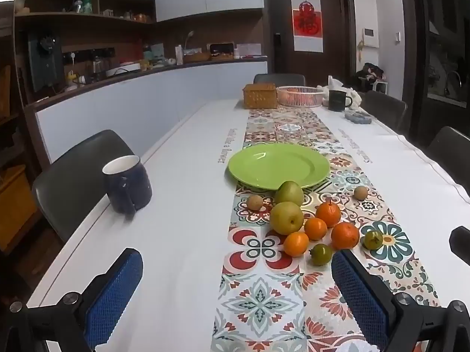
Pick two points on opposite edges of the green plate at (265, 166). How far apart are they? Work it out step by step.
True size ~ 21.9 cm
Edge pixels: (228, 166), (329, 166)
Size in the image = 329 - 228 = 101 px
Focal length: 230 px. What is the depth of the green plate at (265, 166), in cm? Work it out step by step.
Distance from the camera = focal length * true size / size in the image = 230 * 21.9 / 101 = 49.9 cm
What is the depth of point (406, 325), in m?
0.047
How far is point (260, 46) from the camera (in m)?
1.979
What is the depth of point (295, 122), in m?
0.817
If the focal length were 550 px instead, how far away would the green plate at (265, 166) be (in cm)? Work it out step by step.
Distance from the camera = focal length * true size / size in the image = 550 * 21.9 / 101 = 119.3 cm
